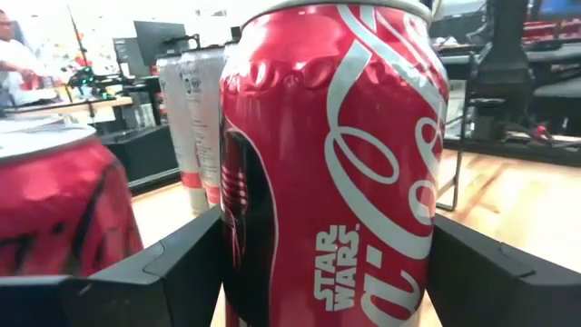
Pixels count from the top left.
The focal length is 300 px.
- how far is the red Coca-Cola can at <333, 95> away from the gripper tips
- 54 millimeters
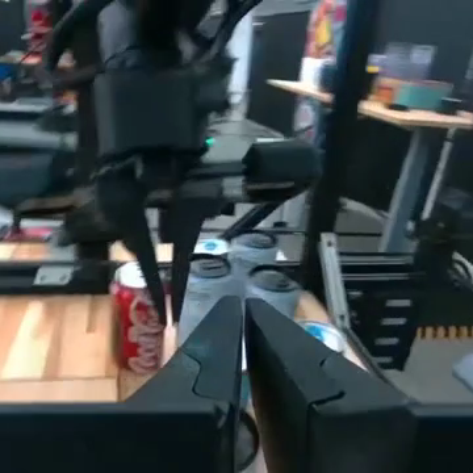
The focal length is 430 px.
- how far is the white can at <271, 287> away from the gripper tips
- 318 millimeters
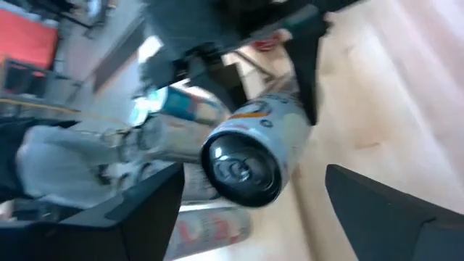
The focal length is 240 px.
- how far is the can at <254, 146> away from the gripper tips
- 27 millimeters
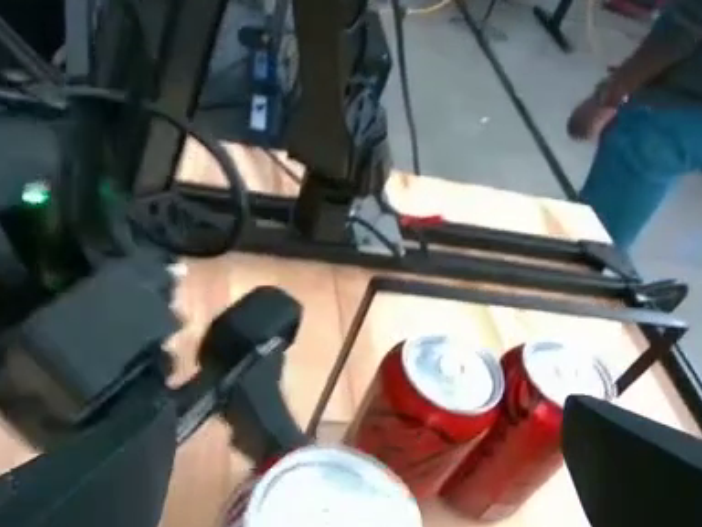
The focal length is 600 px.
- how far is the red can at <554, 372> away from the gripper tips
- 234 millimeters
